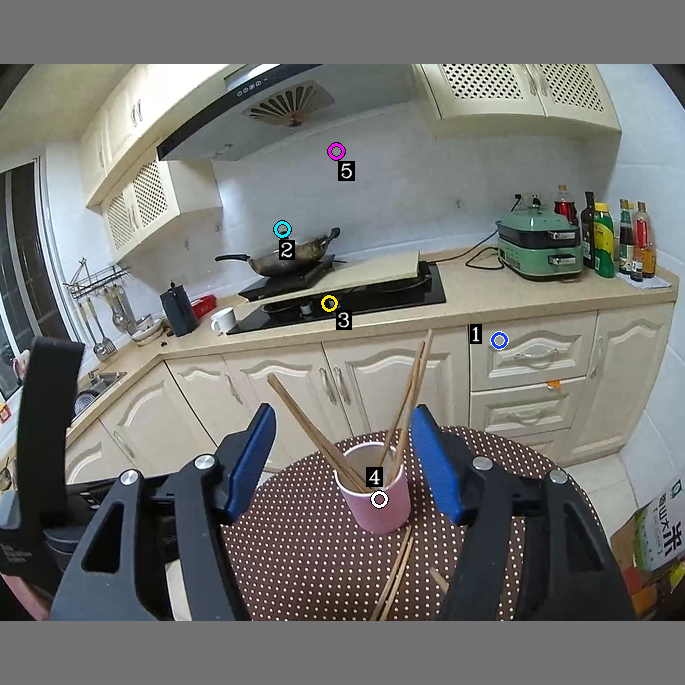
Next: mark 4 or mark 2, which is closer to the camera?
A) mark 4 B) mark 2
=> A
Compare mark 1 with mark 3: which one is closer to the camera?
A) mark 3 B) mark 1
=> B
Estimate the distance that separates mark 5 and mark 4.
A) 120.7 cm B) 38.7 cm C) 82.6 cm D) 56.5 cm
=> A
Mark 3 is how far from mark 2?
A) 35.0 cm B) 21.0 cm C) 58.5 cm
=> C
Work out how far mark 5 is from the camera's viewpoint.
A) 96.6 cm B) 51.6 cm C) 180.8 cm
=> A
